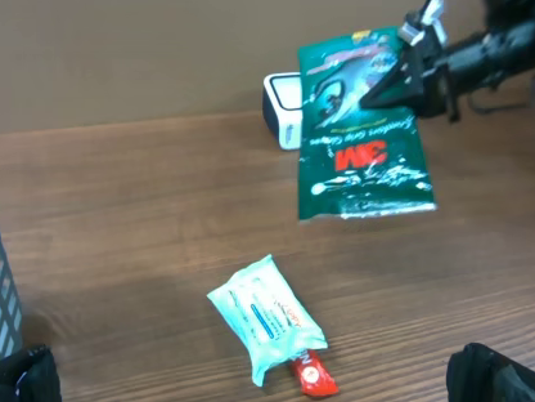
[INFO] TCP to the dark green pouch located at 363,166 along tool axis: 35.4 centimeters
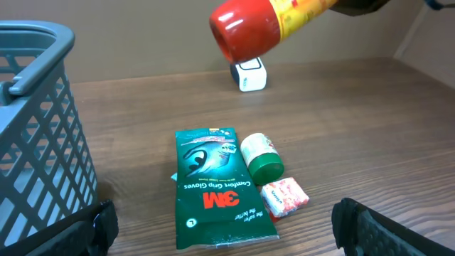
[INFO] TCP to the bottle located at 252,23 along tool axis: 15.6 centimeters
